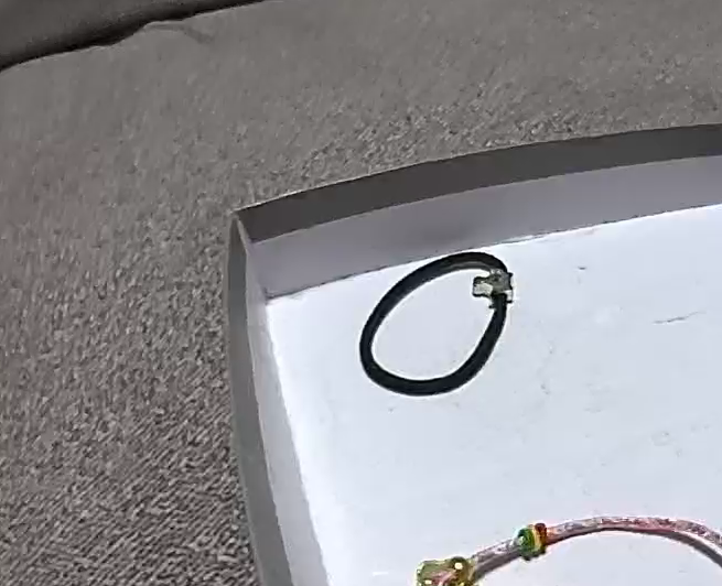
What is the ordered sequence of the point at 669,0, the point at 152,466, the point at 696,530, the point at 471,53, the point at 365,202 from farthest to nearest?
the point at 669,0, the point at 471,53, the point at 365,202, the point at 152,466, the point at 696,530

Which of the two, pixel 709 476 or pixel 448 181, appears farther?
pixel 448 181

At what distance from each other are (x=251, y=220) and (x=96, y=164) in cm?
18.4

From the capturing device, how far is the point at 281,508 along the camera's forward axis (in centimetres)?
14.1

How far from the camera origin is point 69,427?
202 mm

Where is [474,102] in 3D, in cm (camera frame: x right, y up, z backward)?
(5.4, 9.9, -33.6)

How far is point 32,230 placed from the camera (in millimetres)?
309

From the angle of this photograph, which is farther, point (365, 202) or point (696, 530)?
point (365, 202)

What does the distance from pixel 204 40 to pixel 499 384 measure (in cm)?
42.0

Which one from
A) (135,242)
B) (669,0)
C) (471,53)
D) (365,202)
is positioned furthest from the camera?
(669,0)

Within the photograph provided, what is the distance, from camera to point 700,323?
0.641ft

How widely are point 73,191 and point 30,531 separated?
20.6cm

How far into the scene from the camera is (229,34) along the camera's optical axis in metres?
0.499

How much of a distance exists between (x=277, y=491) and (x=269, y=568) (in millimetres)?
27

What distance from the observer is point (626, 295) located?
208 millimetres

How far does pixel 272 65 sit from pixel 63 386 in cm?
27.4

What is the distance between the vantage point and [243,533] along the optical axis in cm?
16.2

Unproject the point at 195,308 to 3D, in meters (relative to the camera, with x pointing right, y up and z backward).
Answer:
(-0.059, -0.004, -0.238)

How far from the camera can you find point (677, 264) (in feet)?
0.714

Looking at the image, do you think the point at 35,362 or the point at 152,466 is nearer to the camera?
the point at 152,466

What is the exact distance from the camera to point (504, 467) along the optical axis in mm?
163

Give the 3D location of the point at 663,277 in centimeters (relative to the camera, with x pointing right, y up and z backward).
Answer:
(10.0, 0.8, -21.3)

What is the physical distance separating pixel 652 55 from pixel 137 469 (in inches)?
14.79
